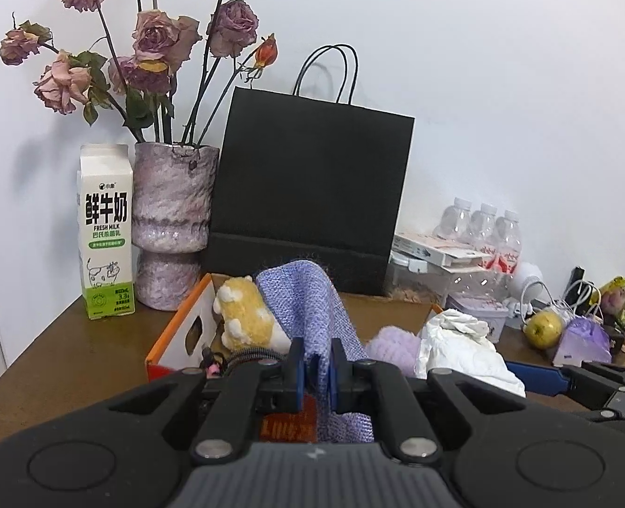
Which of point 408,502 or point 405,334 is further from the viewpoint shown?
point 405,334

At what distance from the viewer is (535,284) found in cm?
58.8

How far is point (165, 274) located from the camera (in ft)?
1.507

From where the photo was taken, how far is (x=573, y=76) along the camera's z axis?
0.544m

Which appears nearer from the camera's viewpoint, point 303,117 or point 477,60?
point 303,117

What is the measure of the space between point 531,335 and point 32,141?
0.982 m

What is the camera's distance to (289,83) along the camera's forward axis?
512 millimetres

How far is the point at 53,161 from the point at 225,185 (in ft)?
1.210

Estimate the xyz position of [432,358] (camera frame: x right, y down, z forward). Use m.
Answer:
(0.068, 0.059, 0.184)

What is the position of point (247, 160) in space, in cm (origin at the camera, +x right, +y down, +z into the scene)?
(-8.5, -12.1, 43.8)

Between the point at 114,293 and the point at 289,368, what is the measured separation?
16.13 inches

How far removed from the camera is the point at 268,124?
430mm

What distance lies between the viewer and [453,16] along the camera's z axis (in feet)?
1.635

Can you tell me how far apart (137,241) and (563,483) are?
1.586ft

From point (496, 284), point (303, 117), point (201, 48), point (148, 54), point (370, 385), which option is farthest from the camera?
point (496, 284)

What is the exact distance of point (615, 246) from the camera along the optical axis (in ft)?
2.223

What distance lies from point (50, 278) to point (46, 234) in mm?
87

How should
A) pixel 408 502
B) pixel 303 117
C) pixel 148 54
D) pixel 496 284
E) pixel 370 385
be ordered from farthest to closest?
pixel 496 284, pixel 303 117, pixel 148 54, pixel 370 385, pixel 408 502

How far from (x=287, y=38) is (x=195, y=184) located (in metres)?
0.289

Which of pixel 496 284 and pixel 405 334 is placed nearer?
pixel 405 334

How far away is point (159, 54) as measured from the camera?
0.299 metres

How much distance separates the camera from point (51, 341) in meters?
0.331

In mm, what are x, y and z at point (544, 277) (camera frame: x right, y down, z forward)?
(530, 50, 669)
